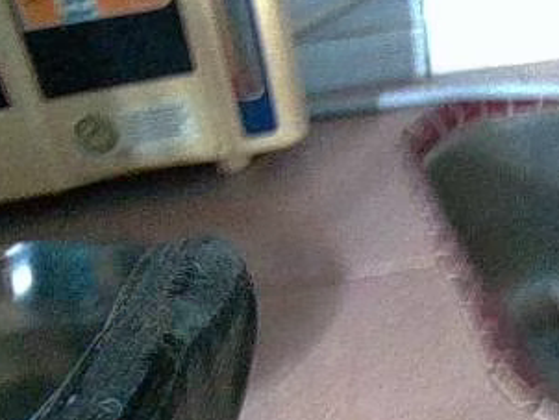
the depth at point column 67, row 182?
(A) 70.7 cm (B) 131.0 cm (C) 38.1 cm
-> (C) 38.1 cm
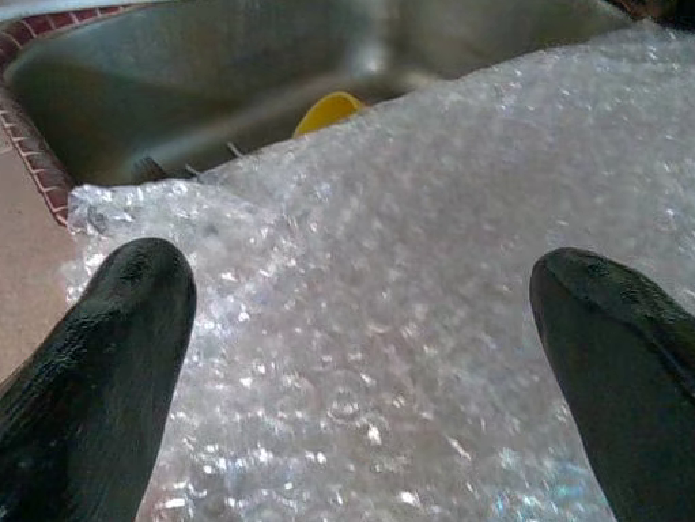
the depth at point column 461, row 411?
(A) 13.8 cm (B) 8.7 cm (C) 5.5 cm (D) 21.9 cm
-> (A) 13.8 cm
